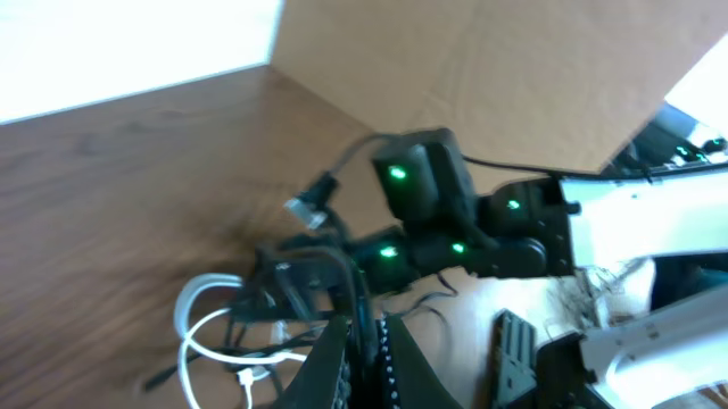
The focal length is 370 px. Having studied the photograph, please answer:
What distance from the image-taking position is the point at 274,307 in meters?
0.29

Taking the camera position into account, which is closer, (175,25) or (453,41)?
(175,25)

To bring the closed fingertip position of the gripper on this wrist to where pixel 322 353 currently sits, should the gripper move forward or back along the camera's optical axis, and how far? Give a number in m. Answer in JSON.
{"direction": "back", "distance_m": 0.023}

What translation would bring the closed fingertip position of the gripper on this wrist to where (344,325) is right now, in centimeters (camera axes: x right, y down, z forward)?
(-0.4, -0.6, -1.0)

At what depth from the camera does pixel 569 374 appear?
358 millimetres

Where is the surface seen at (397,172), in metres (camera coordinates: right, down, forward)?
(0.023, -0.025, 0.277)

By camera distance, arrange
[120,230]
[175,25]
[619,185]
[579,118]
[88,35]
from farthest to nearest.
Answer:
[579,118], [175,25], [88,35], [120,230], [619,185]

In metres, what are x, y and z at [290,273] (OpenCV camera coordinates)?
(-0.058, 0.052, 0.283)

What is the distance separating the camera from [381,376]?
79 mm

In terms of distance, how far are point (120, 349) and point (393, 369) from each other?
1.280 ft

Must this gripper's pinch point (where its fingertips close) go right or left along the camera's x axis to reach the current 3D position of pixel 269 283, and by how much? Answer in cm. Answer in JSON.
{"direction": "left", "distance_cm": 7.7}

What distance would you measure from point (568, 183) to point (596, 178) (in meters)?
0.02

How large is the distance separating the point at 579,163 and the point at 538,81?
0.659 ft

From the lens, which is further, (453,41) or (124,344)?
(453,41)

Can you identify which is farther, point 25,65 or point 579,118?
point 579,118

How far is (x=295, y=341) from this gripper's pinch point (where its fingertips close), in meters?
0.34

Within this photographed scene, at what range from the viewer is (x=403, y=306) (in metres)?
0.55

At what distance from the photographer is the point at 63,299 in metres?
0.36

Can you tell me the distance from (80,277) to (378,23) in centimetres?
72.7

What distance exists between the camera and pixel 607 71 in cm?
70.7

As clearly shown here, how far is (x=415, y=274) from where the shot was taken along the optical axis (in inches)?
12.39

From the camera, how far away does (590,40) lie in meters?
0.69

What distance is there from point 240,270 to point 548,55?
0.70m

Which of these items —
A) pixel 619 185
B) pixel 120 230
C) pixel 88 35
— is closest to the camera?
pixel 619 185

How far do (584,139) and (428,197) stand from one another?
2.150 ft

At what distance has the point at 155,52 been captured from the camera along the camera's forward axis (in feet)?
2.10

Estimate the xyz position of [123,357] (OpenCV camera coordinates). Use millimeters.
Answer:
(-233, 146, 350)
